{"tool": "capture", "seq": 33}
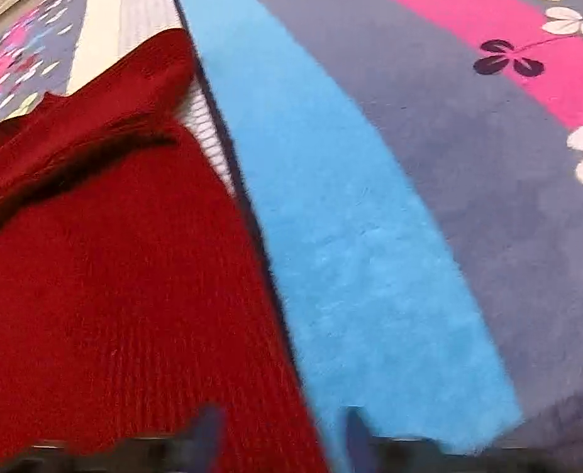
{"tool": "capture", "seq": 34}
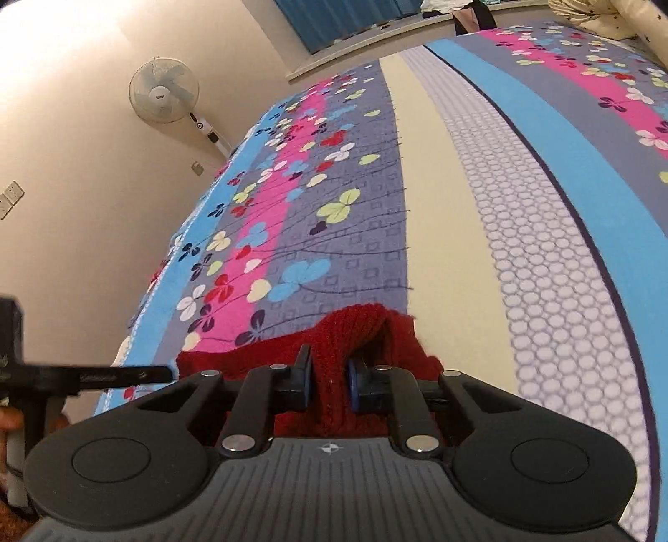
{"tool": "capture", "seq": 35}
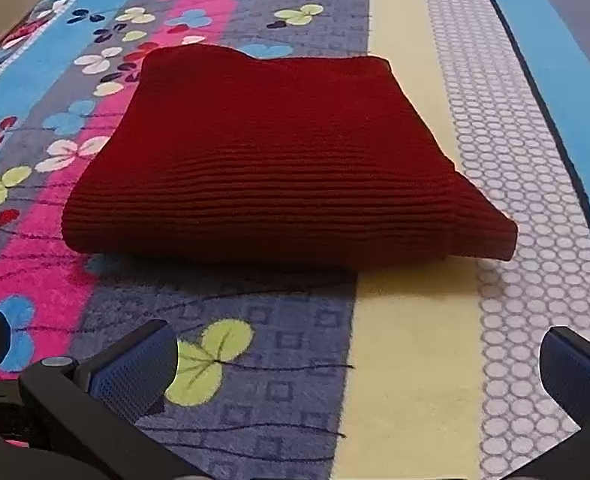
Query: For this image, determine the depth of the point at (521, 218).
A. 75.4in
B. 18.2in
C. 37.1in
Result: B
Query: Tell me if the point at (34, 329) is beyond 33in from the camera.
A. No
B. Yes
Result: A
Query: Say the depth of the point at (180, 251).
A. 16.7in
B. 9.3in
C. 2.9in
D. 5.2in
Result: A
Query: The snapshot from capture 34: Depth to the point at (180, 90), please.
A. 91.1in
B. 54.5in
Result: B
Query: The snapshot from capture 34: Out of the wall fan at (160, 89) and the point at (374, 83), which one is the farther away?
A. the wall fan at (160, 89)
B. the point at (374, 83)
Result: A
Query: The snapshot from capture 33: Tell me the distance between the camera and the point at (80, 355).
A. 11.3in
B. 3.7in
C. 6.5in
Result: A
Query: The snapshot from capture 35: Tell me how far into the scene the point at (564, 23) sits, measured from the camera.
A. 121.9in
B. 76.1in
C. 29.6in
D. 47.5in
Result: C
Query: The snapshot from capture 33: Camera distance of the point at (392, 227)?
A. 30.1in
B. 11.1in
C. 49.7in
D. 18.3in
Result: B
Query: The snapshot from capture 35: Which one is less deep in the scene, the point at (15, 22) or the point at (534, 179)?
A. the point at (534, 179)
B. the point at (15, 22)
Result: A
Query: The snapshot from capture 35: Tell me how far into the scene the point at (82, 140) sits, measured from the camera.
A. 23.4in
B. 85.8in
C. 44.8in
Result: A
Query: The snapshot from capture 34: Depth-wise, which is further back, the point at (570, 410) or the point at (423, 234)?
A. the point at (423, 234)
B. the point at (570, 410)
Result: A
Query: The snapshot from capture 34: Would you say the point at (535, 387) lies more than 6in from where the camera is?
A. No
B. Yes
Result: B
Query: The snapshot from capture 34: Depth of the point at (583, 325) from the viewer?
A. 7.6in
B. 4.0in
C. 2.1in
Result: A
